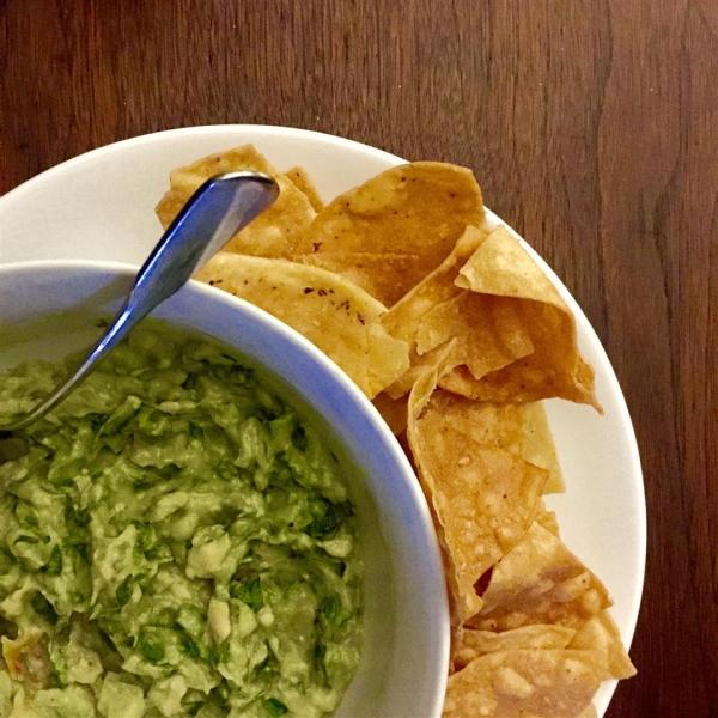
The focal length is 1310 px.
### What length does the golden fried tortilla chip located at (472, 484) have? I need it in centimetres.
8.2

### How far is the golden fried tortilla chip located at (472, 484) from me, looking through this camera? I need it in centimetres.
41.0

